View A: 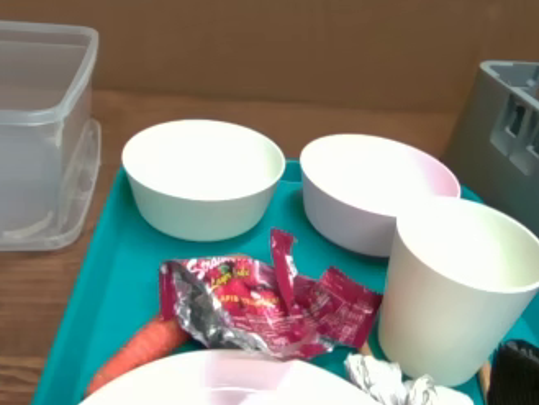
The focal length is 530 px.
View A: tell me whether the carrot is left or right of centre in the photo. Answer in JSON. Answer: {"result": "left"}
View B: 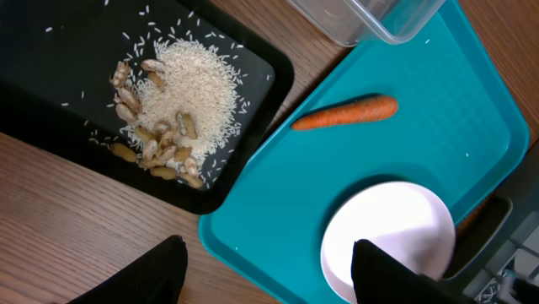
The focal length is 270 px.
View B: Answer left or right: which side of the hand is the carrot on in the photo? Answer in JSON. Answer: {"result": "right"}
